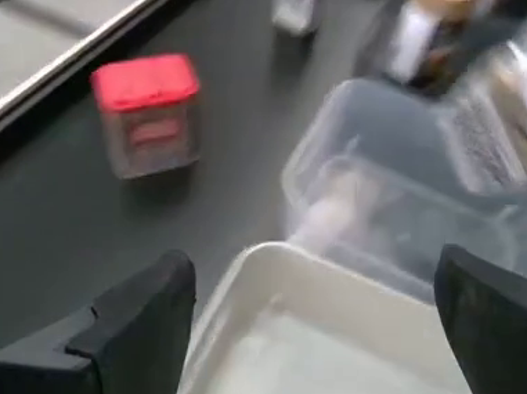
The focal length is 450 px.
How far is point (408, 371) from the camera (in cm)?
29.8
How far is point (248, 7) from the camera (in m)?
0.536
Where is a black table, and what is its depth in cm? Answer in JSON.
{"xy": [35, 231], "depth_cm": 33.3}
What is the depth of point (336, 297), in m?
0.277
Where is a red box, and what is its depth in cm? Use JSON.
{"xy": [147, 111], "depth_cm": 32.0}
